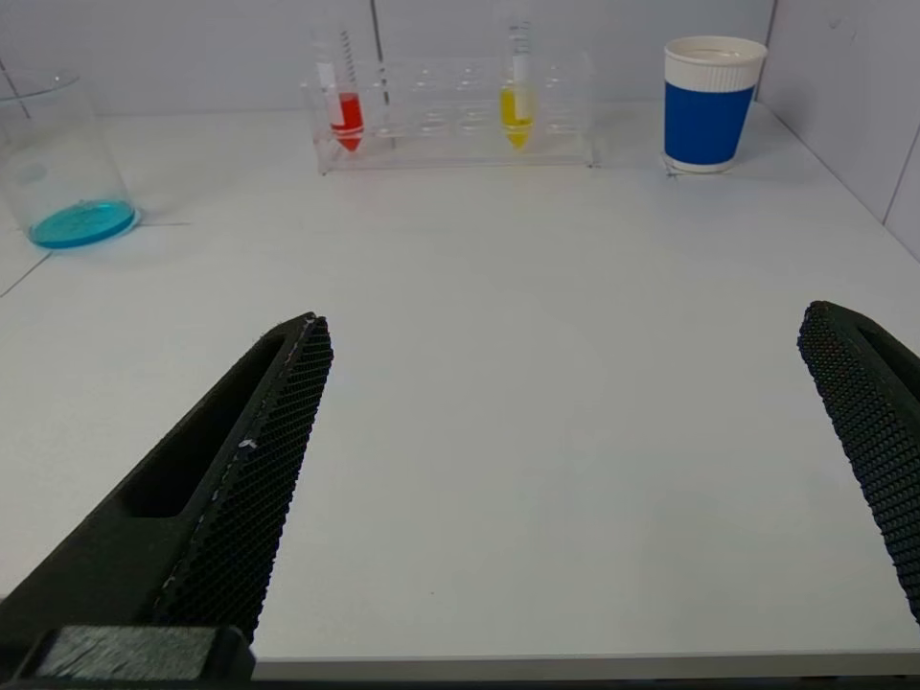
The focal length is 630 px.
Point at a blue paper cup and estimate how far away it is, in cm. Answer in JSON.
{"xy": [715, 63], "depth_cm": 45.2}
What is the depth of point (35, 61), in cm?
64.4
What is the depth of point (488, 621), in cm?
21.8
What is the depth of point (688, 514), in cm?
25.2
